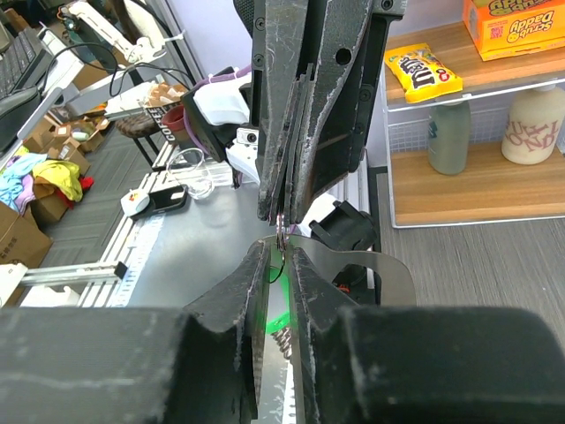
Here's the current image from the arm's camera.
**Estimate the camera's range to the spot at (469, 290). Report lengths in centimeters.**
50.1 cm

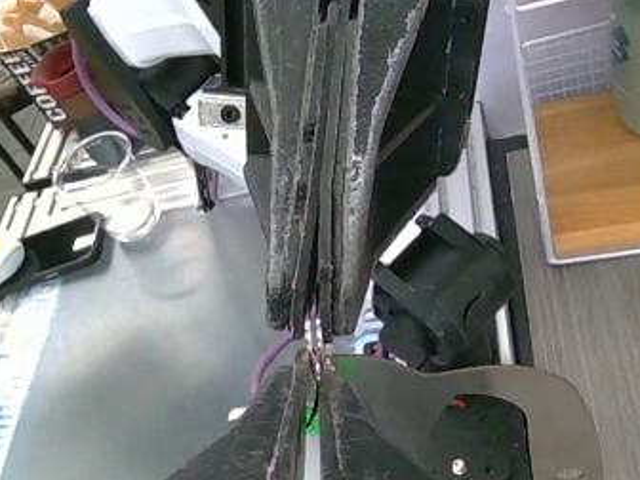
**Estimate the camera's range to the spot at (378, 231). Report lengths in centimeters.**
18.2 cm

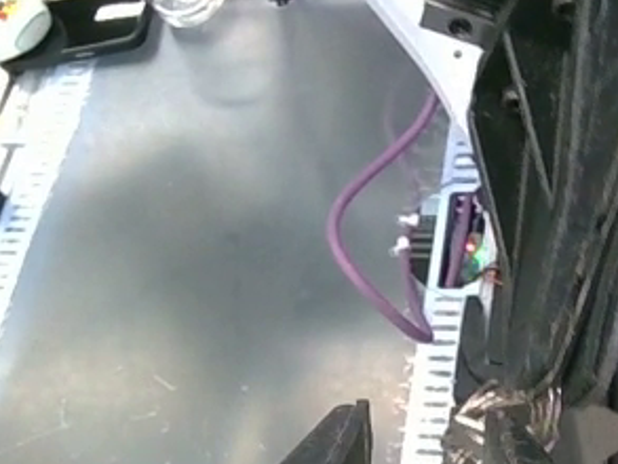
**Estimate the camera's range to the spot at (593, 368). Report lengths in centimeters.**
15.9 cm

